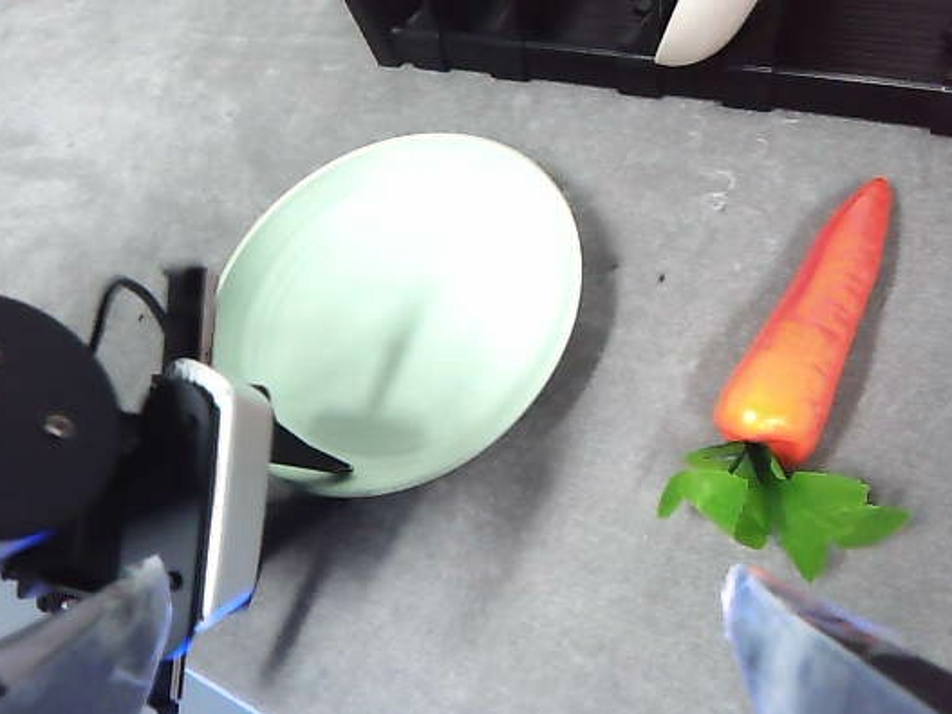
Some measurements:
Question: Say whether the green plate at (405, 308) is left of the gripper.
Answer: yes

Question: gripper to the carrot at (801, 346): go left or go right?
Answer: right

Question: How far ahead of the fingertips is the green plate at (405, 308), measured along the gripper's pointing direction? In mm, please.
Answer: approximately 298mm

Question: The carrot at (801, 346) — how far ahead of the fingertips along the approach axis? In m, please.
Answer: approximately 0.186m

